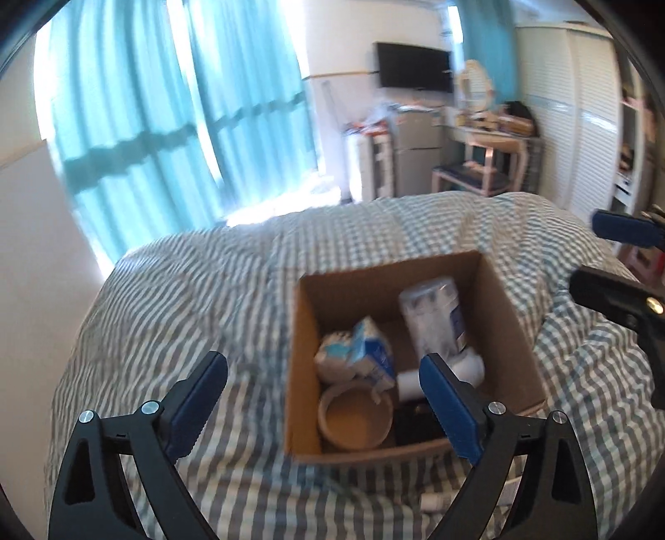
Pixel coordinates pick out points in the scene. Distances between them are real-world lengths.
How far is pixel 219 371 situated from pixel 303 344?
16.0cm

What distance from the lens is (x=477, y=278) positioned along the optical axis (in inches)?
10.58

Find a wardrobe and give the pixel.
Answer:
[582,125]

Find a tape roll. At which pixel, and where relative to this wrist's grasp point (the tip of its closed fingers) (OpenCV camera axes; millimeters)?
[355,418], offset (38, 115, 128)

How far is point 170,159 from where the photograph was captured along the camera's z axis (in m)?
1.202

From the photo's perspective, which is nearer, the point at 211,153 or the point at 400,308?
the point at 400,308

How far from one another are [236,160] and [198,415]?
7.707ft

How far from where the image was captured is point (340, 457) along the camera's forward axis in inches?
5.94

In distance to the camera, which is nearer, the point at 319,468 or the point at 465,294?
the point at 319,468

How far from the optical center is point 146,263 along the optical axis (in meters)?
0.527

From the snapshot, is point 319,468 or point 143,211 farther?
point 143,211

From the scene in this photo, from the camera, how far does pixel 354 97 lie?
5.501 ft

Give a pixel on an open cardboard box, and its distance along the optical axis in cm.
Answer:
(505, 308), 20.9 cm

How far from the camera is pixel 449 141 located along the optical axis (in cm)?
175.7

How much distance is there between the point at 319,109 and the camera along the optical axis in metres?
1.750

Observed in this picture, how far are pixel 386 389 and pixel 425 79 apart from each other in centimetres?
238.2

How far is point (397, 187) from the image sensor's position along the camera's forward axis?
6.021 ft

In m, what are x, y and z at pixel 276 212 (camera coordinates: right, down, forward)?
(-0.343, -0.535, 1.835)

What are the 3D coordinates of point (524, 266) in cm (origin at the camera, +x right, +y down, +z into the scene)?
(35.6, -3.3, 34.8)

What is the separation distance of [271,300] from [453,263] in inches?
10.75
